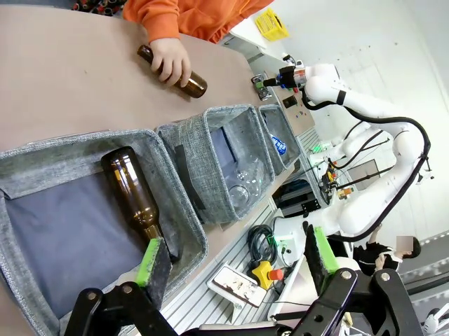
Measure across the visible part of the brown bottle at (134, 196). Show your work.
Real span: about 5.2 cm
Edge pixels: (118, 203), (150, 190)
Span in the image = sqrt((150 - 118)^2 + (203 - 190)^2) = 35 px
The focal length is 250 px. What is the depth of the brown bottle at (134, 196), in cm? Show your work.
Depth = focal length * real span / span in the image = 250 * 5.2 / 35 = 37.1 cm
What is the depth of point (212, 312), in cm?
62.7
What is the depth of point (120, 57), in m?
0.473
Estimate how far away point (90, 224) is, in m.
0.323
